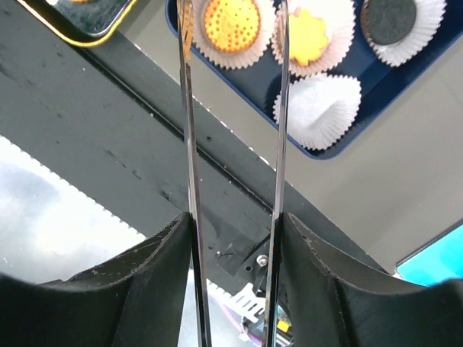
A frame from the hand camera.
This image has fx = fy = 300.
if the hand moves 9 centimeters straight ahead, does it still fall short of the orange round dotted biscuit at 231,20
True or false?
True
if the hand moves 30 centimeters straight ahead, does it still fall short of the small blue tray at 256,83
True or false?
False
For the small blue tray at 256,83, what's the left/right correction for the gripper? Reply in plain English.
The lateral move that lines the hand up with the small blue tray at 256,83 is 1.7 centimeters right.
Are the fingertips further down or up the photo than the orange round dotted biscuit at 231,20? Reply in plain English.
The fingertips are further down in the photo.
